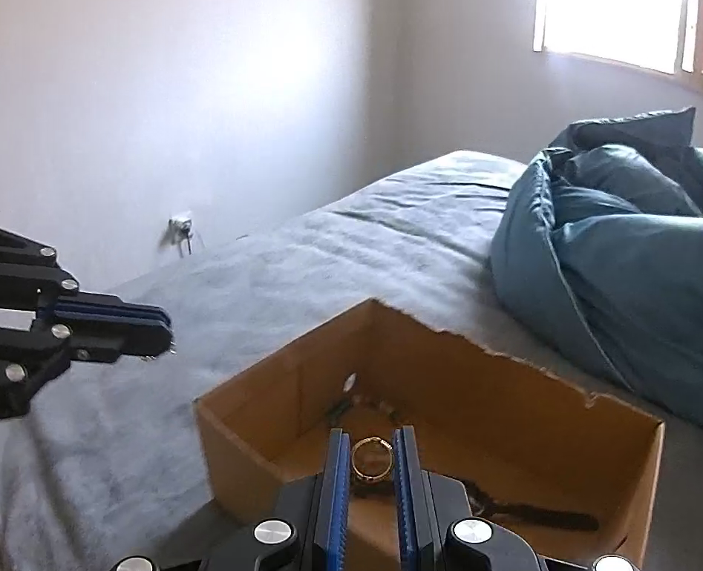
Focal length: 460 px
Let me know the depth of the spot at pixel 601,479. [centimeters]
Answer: 34.1cm.
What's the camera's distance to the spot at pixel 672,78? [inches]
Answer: 53.6in.
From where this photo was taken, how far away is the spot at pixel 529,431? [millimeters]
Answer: 378mm.
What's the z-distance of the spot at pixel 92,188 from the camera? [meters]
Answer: 1.271m.
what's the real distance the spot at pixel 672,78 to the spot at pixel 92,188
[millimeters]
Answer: 2133mm.
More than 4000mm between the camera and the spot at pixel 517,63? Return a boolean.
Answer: False
